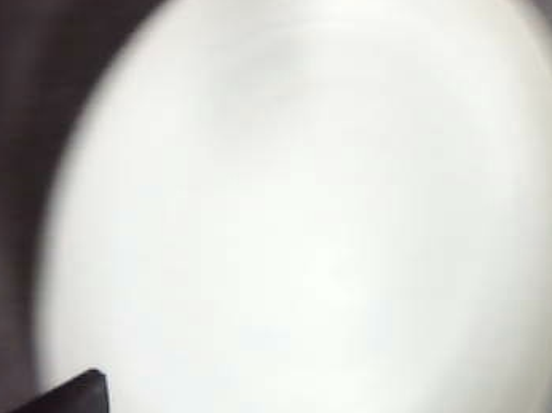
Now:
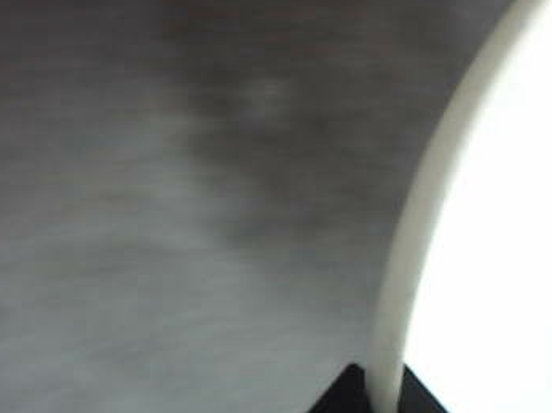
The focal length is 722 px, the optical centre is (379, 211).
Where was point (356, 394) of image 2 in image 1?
on the gripper
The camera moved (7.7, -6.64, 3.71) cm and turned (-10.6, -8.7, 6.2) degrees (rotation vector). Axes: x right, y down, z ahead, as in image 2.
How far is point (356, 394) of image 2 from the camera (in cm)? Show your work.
Match in image 1: it moves with the camera, so can't triangulate
Depth ≈ 10.8 cm
